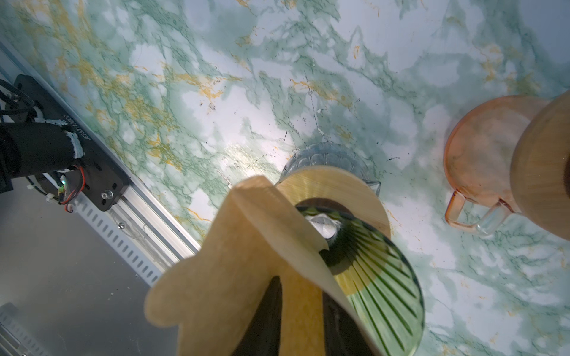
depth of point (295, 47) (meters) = 0.222
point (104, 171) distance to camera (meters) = 0.287
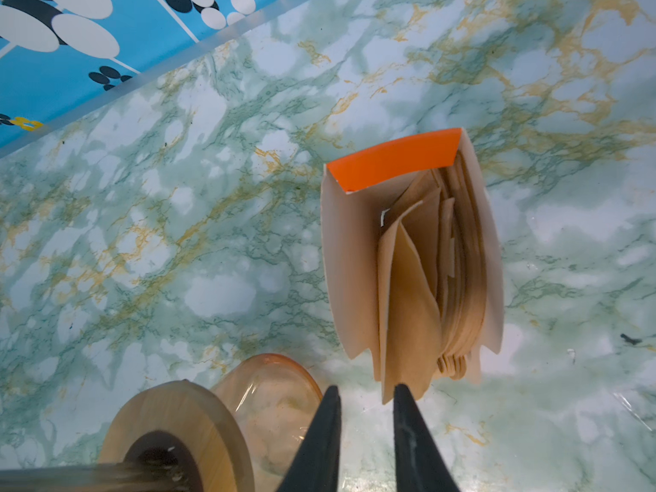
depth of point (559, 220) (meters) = 0.166
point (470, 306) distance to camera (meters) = 0.124
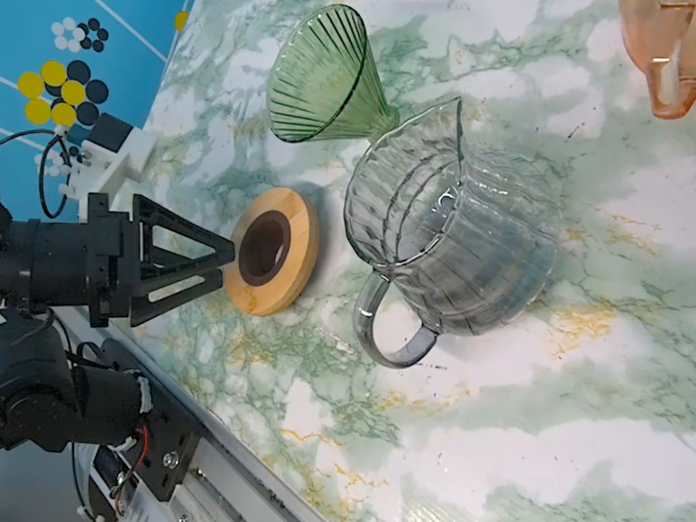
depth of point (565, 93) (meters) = 0.365
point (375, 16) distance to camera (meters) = 0.511
